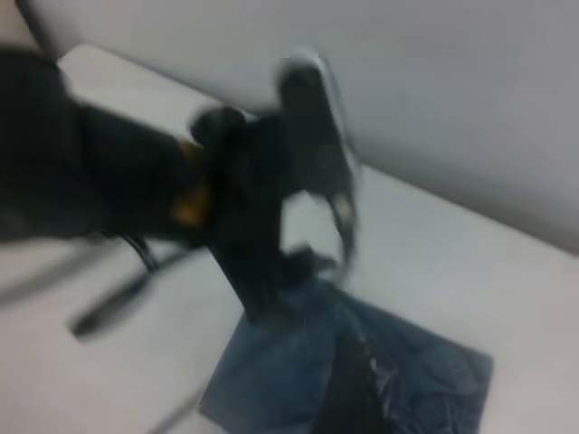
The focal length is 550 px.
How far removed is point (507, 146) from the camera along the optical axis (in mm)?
673

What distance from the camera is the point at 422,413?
1.968ft

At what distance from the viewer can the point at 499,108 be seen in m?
0.630

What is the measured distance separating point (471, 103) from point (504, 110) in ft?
0.122

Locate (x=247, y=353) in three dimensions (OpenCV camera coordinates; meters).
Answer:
(-0.044, 0.159, 0.666)

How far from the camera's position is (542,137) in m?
0.632

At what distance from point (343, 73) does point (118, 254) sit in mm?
398

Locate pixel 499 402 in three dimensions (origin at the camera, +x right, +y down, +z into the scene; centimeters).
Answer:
(23.2, 19.6, 59.9)

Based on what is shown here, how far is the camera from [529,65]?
22.11 inches

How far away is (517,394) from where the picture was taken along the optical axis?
59.9 centimetres

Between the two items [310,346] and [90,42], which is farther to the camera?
[90,42]

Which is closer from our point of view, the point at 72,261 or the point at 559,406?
the point at 559,406

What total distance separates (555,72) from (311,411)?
437mm

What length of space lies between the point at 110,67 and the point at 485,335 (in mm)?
784

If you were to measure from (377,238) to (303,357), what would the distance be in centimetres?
19.0

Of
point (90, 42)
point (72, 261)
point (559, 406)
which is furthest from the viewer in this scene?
point (90, 42)

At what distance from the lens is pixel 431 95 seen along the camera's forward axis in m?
0.670

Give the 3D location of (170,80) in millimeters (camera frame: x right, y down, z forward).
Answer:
(-201, -252, 979)

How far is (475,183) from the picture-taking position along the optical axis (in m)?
0.760

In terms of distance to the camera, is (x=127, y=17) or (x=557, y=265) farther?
(x=127, y=17)

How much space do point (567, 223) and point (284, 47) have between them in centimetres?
43.9

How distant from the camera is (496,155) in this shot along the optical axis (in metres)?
0.695

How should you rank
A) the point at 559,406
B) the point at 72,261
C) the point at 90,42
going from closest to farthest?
1. the point at 559,406
2. the point at 72,261
3. the point at 90,42
